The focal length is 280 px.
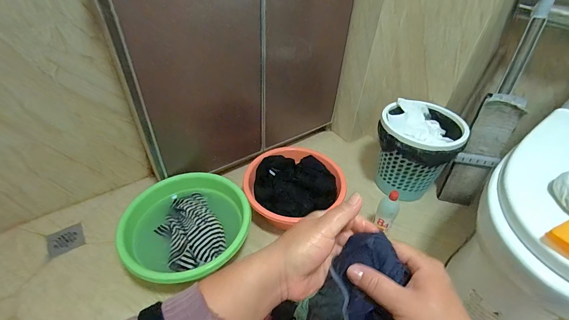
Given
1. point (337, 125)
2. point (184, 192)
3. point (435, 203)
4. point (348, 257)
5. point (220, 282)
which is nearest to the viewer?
point (220, 282)

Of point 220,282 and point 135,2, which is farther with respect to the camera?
point 135,2

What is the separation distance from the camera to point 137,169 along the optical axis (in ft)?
3.554

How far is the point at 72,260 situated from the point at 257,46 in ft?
2.833

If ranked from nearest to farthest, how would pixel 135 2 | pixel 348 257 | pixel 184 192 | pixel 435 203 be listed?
pixel 348 257 → pixel 135 2 → pixel 184 192 → pixel 435 203

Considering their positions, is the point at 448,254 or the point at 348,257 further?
the point at 448,254

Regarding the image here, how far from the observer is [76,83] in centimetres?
82.9

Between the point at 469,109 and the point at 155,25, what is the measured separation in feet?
3.563

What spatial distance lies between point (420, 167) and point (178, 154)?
2.596 feet

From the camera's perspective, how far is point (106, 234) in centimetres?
89.0

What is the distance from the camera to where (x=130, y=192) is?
3.385 feet

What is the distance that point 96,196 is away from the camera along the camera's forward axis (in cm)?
101.1

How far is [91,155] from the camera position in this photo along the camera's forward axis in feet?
3.314

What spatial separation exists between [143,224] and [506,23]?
4.136ft

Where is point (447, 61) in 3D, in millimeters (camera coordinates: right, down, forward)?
(537, -325, 922)

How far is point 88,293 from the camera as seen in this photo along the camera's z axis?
78.5 centimetres

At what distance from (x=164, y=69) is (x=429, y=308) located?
78.7cm

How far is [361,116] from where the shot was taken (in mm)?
1210

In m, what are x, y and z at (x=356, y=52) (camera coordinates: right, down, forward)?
(0.270, -0.405, 1.053)

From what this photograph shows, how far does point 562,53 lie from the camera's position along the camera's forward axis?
83.5cm

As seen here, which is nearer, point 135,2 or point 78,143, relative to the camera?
point 135,2

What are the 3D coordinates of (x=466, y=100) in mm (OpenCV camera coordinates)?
(672, -219, 1038)

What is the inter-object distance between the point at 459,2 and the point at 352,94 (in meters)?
0.443
